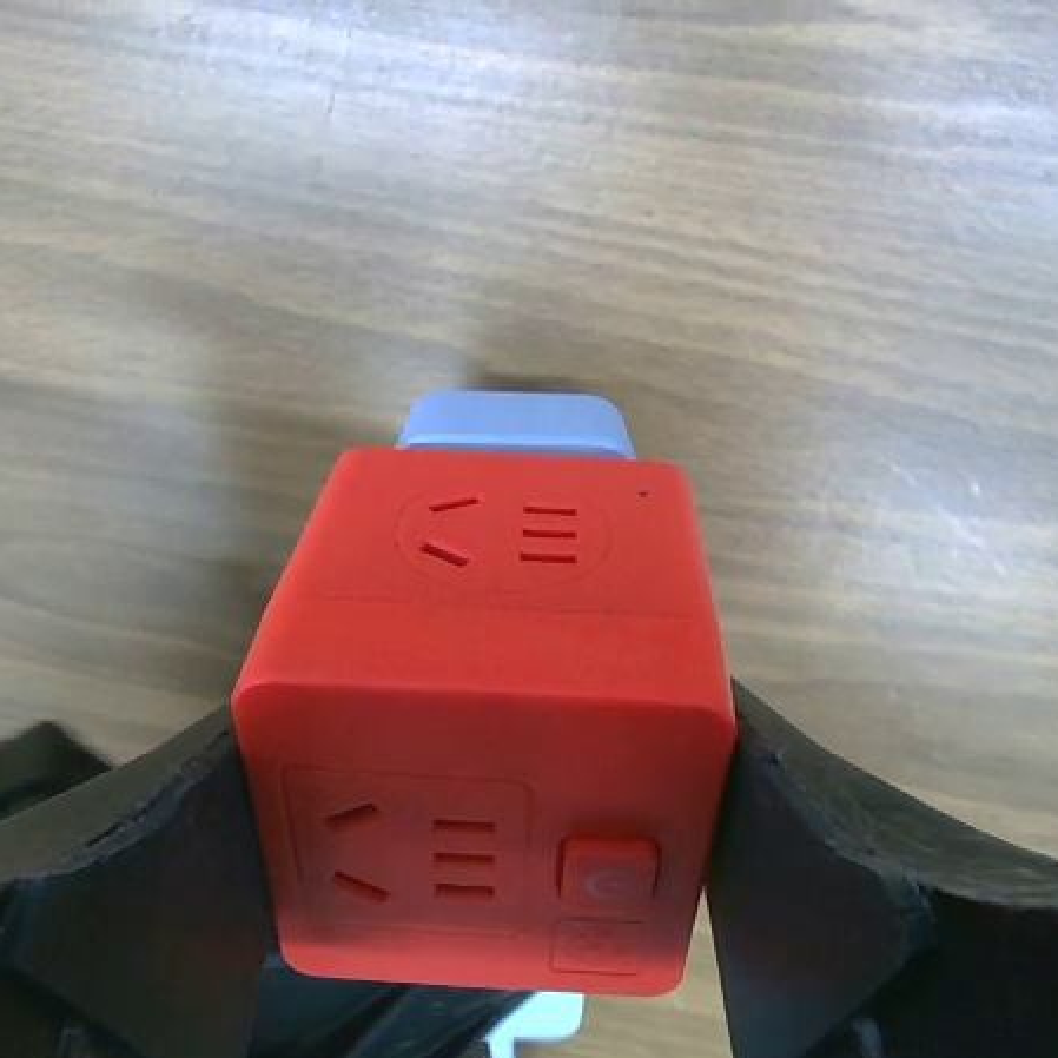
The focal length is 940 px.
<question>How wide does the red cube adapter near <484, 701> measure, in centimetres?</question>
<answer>I'd put it at 5.8 centimetres.</answer>
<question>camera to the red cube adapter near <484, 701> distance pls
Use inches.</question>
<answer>About 4.1 inches.</answer>
